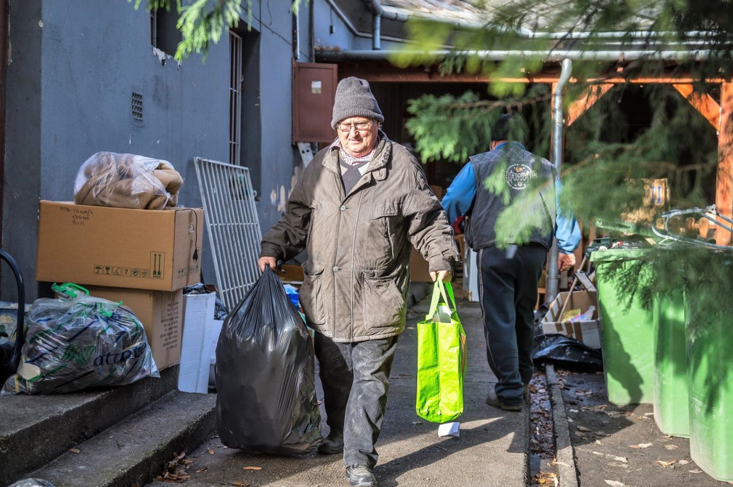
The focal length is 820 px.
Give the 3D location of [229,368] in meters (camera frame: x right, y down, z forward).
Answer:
(-0.65, 0.59, 3.88)

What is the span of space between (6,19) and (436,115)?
10.7ft

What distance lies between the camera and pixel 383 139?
410cm

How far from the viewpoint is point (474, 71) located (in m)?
2.12

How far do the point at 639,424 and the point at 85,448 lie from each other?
3500mm

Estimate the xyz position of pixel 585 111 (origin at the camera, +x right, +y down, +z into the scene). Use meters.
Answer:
(0.61, -0.37, 2.29)

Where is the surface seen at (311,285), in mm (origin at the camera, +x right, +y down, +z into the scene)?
(-264, 201, 3947)

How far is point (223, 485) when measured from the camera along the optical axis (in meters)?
3.73

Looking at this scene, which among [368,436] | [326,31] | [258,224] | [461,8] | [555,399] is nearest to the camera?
[461,8]

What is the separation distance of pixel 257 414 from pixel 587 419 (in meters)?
2.66

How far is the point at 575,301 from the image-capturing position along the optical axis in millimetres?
7832

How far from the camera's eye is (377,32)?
1372cm

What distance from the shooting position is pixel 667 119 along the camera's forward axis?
222 cm

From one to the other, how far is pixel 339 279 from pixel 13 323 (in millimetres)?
1627

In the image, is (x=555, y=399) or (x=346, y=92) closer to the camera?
(x=346, y=92)

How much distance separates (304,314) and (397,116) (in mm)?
12191

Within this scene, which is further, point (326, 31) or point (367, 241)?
point (326, 31)

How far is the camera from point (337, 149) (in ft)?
13.3

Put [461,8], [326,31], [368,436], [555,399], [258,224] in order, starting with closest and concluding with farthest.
[461,8]
[368,436]
[555,399]
[258,224]
[326,31]

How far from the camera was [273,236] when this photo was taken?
13.4ft

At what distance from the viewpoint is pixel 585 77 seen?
2.19 m

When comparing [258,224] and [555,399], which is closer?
[555,399]

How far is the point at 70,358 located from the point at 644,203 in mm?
2703
